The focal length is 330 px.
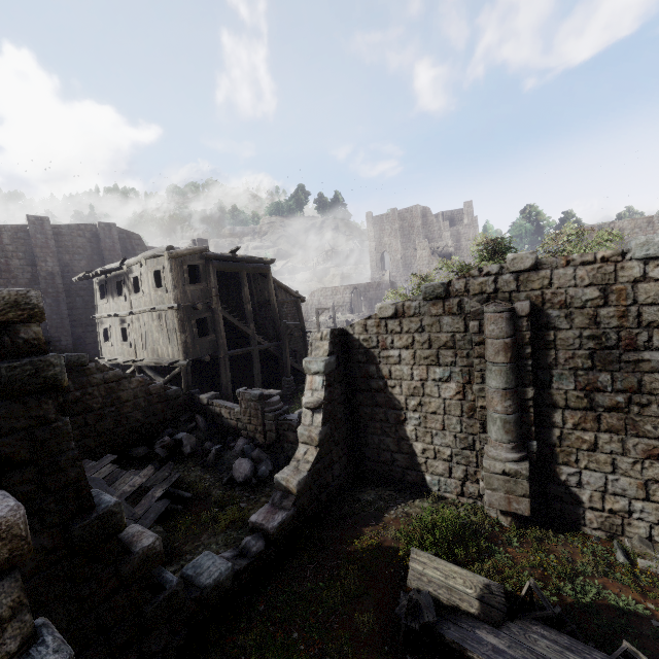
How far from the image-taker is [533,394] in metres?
7.85

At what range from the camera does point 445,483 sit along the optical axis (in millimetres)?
9688

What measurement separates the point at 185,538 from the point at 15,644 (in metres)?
7.65

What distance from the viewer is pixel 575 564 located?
7.01 metres

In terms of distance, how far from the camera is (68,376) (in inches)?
481

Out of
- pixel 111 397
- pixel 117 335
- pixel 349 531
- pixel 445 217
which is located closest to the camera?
pixel 349 531

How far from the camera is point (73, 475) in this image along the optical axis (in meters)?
4.70

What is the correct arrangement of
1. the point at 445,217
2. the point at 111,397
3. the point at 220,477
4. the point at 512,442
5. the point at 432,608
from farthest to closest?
the point at 445,217 > the point at 111,397 > the point at 220,477 > the point at 512,442 > the point at 432,608

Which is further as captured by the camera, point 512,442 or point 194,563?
point 512,442

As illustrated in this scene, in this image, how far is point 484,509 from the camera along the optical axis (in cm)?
886

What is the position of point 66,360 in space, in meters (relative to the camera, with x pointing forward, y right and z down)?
(12.16, -9.71, 1.16)

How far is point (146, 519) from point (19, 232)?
25.6 metres

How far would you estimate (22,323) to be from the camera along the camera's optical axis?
4.34m

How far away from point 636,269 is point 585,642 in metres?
6.88

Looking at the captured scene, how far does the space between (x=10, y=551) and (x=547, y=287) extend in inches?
373

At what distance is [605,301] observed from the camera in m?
7.16

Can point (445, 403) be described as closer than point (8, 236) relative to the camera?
Yes

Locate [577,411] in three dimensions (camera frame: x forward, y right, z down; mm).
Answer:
(7699, 5786, 1913)

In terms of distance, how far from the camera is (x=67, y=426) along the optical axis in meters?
4.67

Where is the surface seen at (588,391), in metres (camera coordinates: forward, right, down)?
(7.54, 5.92, 1.42)

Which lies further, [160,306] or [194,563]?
[160,306]

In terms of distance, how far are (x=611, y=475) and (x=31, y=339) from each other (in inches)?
444

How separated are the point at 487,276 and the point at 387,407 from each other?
4828mm
